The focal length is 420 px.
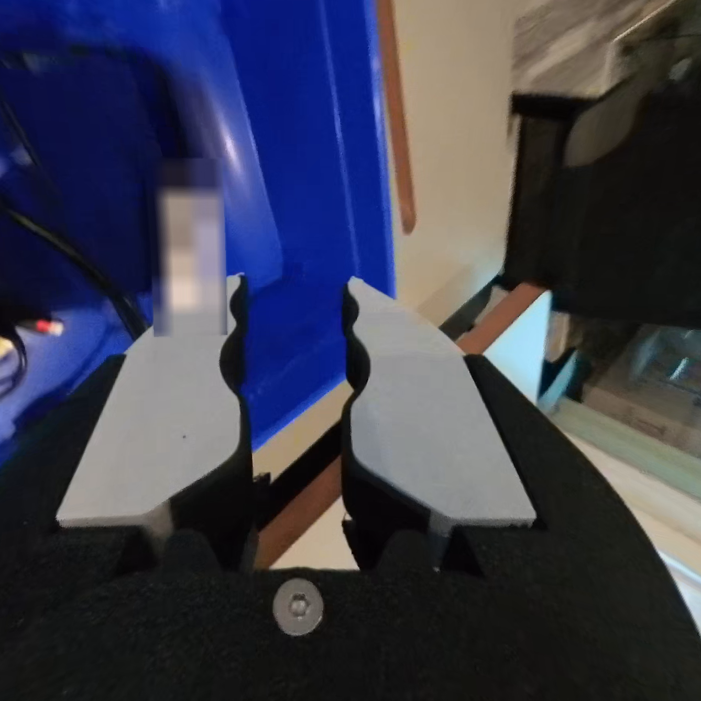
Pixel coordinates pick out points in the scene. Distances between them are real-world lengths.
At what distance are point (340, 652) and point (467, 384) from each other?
5.4 cm

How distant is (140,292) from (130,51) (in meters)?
0.129

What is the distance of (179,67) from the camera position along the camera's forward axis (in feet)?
0.677

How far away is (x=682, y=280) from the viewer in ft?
3.039

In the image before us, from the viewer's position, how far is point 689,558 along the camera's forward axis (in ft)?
11.322

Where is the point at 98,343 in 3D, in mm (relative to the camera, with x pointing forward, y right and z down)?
(238, -156, -6)

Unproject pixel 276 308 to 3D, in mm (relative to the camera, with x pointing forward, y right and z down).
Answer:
(300, -58, -33)

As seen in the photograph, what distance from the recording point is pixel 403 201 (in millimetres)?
389

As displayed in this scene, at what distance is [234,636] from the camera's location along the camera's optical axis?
0.047 m

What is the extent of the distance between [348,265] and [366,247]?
0.022 meters

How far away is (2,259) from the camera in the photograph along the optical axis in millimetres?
186

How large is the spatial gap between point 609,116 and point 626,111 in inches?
2.85

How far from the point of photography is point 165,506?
0.062 meters

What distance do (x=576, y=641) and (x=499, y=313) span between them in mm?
512

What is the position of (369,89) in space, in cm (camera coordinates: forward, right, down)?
(18.5, 0.7, -12.0)

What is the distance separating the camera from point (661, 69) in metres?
2.335

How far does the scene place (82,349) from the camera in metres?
0.233
